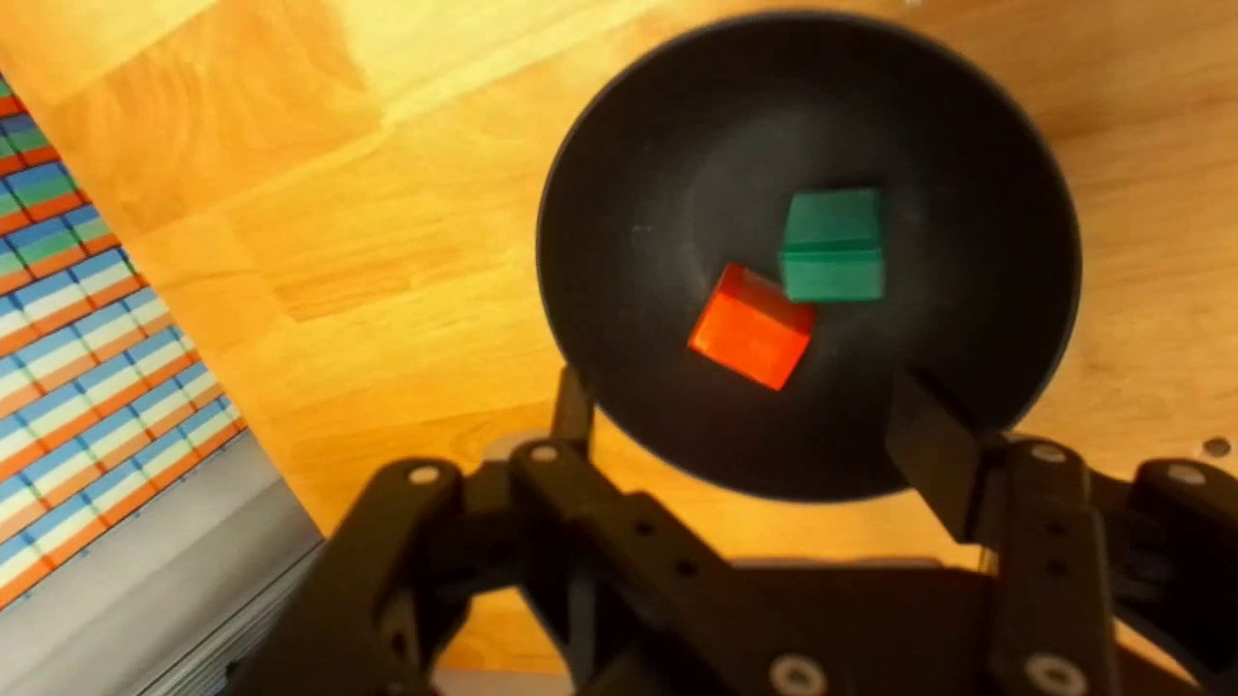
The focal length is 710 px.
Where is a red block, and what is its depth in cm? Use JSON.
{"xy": [757, 329], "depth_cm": 28.0}
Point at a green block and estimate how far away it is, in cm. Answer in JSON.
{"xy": [835, 246], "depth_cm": 23.3}
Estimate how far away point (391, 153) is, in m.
0.349
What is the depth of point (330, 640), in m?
0.080
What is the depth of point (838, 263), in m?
0.232
